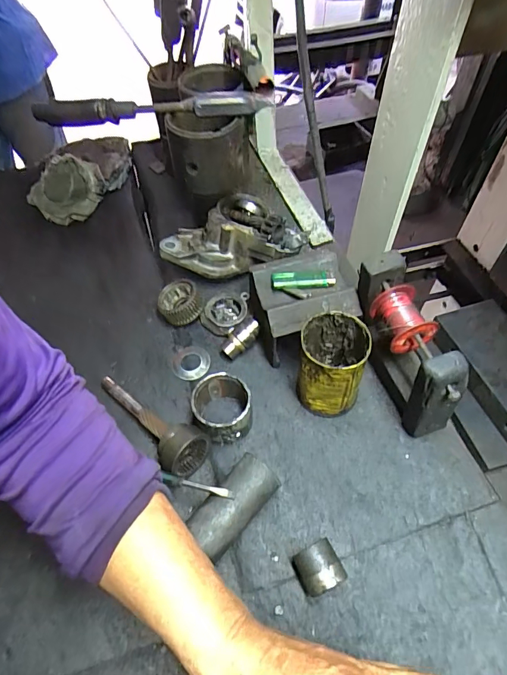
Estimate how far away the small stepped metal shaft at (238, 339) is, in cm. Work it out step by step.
Edge pixels: (222, 355), (258, 322)
Real size ≈ 6.4 cm
Size in the image = √((258 − 222)² + (355 − 322)²) = 49 px
Focal length ≈ 420 px
Distance from the camera = focal length × real size / size in the image = 420 × 6.4 / 49 = 54.9 cm
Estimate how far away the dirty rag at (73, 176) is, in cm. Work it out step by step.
Edge pixels: (43, 217), (127, 140)
Real size ≈ 22.1 cm
Size in the image = √((127 − 43)² + (217 − 140)²) = 114 px
Distance from the camera = focal length × real size / size in the image = 420 × 22.1 / 114 = 81.4 cm
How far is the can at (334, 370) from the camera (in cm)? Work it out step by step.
Edge pixels: (333, 311), (333, 417)
Real size ≈ 12.3 cm
Size in the image = 417 − 311 = 106 px
Distance from the camera = focal length × real size / size in the image = 420 × 12.3 / 106 = 48.7 cm
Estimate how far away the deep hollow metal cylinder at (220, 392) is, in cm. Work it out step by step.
Edge pixels: (221, 372), (221, 443)
Real size ≈ 8.3 cm
Size in the image = 443 − 372 = 71 px
Distance from the camera = focal length × real size / size in the image = 420 × 8.3 / 71 = 49.1 cm
